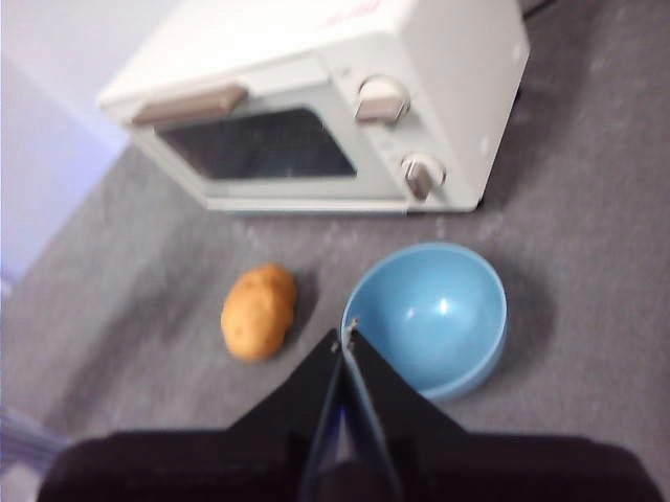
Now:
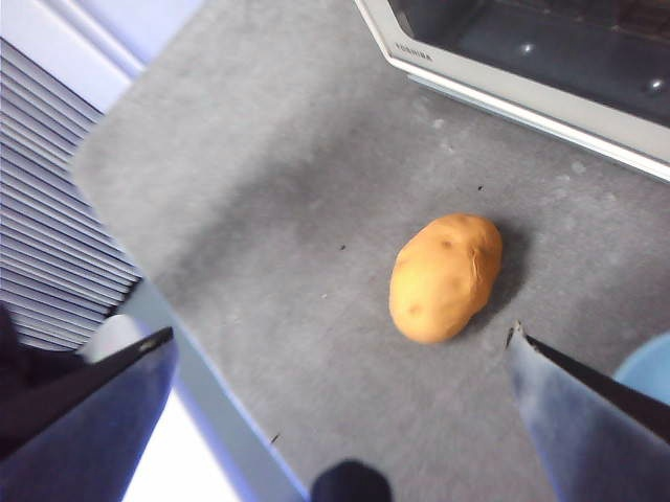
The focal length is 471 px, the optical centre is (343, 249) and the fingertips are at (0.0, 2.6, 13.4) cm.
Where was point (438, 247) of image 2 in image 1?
[244, 288]
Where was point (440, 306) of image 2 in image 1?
[253, 323]
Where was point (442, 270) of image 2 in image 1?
[248, 300]
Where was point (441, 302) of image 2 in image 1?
[252, 319]
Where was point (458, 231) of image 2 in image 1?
[256, 275]
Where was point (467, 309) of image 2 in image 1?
[274, 321]
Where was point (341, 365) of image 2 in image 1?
[206, 411]
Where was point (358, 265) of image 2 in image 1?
[209, 338]
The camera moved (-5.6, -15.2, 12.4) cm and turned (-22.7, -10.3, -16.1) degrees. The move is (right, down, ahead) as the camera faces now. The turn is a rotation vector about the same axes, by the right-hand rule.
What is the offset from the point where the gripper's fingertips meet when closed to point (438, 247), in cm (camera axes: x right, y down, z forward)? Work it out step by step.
Same point in image 1: (244, 288)
Lens distortion: small
Without the rotation = (244, 288) rotated by (22.7, 10.3, 16.1) degrees = (347, 81)
Parallax in y = 81 - 247 = -166 px
Pixels from centre = 81 - 249 = -168 px
Depth = (focal length * move down - pixels from centre * move ahead) / parallax = (471 * (-15.2) - (-168) * 12.4) / (-166) = (-7159.2 - (-2083.2)) / (-166) = -5076 / (-166) = 30.6 cm
Right of the camera = (x - centre x) * depth / focal length = (438 - 343) * 30.6 / 471 = 6.2 cm
Down from the camera = (y - centre y) * depth / focal length = (247 - 249) * 30.6 / 471 = -0.1 cm
From the fingertips = (right, down, depth) - fingertips = (6.2, -0.1, 30.6) - (0.0, 2.6, 13.4) = (6.2, -2.7, 17.2) cm
Between the fingers? no
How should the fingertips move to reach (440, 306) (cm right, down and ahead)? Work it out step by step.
Same point in image 1: (253, 323)
Lens distortion: small
Without the rotation = (253, 323) rotated by (22.7, 10.3, 16.1) degrees = (347, 120)
Parallax in y = 120 - 306 = -186 px
Pixels from centre = 120 - 249 = -129 px
Depth = (focal length * move down - pixels from centre * move ahead) / parallax = (471 * (-15.2) - (-129) * 12.4) / (-186) = (-7159.2 - (-1599.6)) / (-186) = -5559.6 / (-186) = 29.9 cm
Right of the camera = (x - centre x) * depth / focal length = (440 - 343) * 29.9 / 471 = 6.2 cm
Down from the camera = (y - centre y) * depth / focal length = (306 - 249) * 29.9 / 471 = 3.6 cm
From the fingertips = (right, down, depth) - fingertips = (6.2, 3.6, 29.9) - (0.0, 2.6, 13.4) = (6.2, 1.0, 16.5) cm
Between the fingers? no
